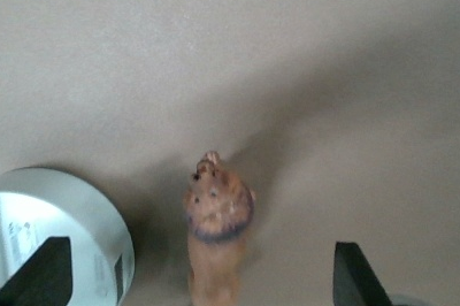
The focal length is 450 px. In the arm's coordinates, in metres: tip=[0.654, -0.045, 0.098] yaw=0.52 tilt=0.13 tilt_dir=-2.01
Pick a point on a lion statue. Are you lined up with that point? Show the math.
Lion statue: at (217, 236)
Where the gripper would land: (215, 226)
Offset right in the image ≈ 0.001 m
Offset up in the image ≈ -0.006 m
Image right, in the arm's axes = (cos(yaw), sin(yaw)) = (cos(0.52), sin(0.52)) = (0.868, 0.497)
Image up, in the arm's axes = (-sin(yaw), cos(yaw)) = (-0.497, 0.868)
Move = offset right × image right + offset up × image up = 0.001 × (0.868, 0.497) + (-0.006) × (-0.497, 0.868) = (0.004, -0.005) m
Goal = tip + move = (0.654, -0.045) + (0.004, -0.005) = (0.658, -0.050) m
Distance to move = √(0.004² + (-0.005)²) = 0.006 m
Lined up (within 0.02 m)? 0.006 < 0.02, so yes
